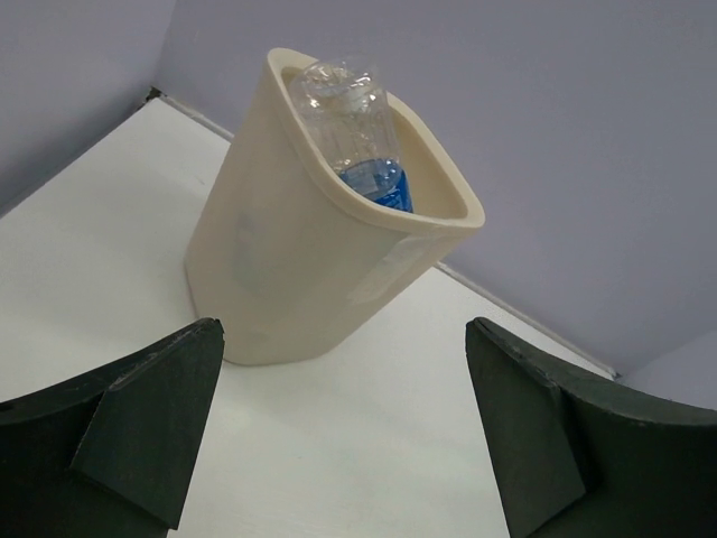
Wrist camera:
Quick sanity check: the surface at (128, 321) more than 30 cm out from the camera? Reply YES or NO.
YES
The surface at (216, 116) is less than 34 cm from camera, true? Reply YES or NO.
NO
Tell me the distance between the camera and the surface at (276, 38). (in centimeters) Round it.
66
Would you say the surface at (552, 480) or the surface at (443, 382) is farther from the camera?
surface at (443, 382)
